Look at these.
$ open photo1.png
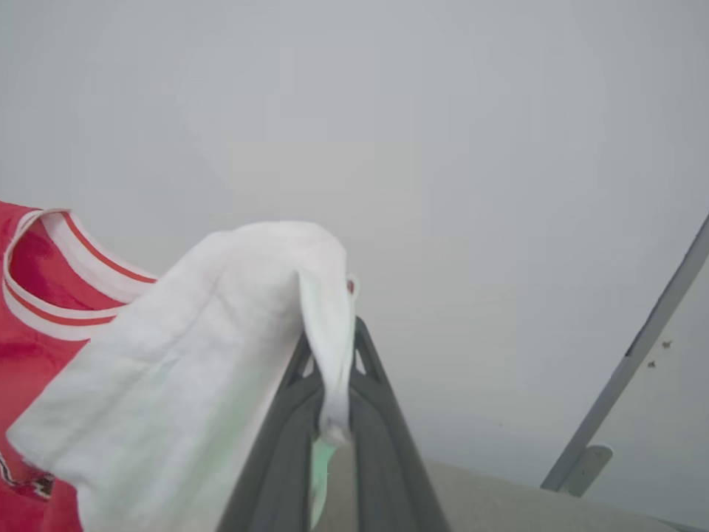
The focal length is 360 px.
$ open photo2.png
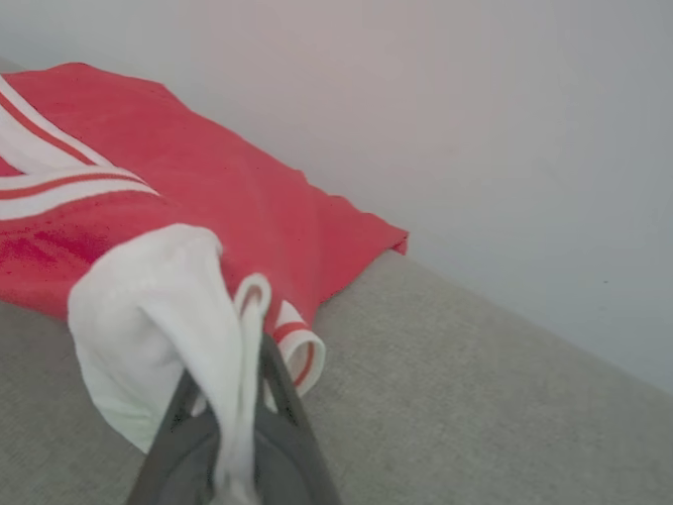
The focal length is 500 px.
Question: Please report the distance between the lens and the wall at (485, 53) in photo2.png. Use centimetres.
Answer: 37.9 centimeters.

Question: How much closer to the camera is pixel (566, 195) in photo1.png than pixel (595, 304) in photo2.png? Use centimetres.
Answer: 6.9 centimeters.

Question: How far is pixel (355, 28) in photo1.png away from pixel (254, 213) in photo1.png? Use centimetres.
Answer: 24.8 centimeters.

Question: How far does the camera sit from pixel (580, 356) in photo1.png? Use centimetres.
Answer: 50.8 centimeters.

